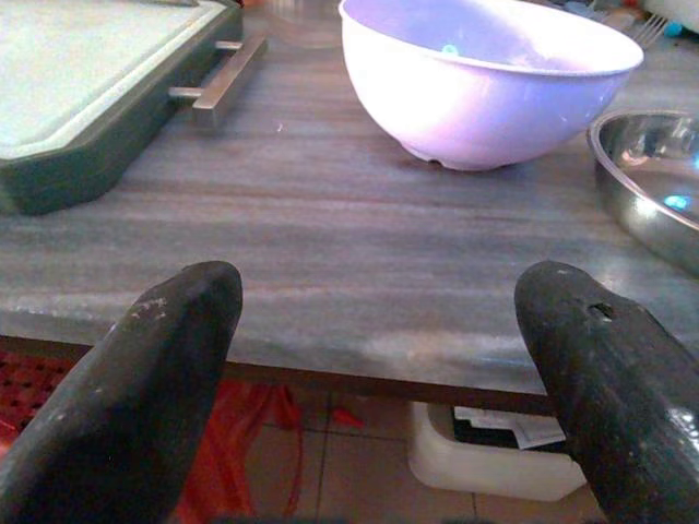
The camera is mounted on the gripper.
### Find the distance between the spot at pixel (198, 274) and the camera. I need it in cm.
~9 cm.

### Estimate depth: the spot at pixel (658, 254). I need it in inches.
~7 in.

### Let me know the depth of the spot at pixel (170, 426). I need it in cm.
~7 cm.

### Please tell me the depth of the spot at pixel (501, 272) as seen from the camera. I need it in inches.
~7 in.

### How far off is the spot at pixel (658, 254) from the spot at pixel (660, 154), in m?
~0.09 m.

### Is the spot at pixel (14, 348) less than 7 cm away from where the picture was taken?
Nope.

